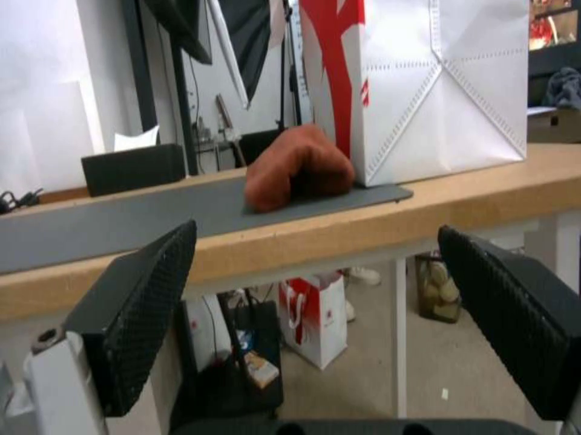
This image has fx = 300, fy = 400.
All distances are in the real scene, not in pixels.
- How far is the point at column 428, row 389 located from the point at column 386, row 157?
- About 1.09 m.
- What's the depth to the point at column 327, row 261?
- About 0.26 m.
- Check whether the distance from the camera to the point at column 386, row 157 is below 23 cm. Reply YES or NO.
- NO.
